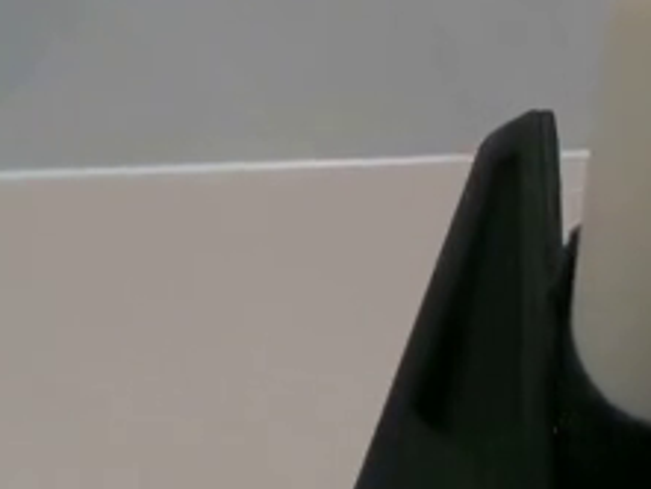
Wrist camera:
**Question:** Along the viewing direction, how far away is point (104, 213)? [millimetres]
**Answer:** ~641 millimetres

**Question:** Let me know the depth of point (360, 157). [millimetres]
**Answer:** ~637 millimetres

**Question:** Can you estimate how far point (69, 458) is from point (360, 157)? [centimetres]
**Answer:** ~25.3 centimetres

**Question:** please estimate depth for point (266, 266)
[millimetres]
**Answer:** ~580 millimetres

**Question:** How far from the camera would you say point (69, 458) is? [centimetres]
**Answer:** ~49.9 centimetres

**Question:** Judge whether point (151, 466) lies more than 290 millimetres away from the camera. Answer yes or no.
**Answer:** Yes

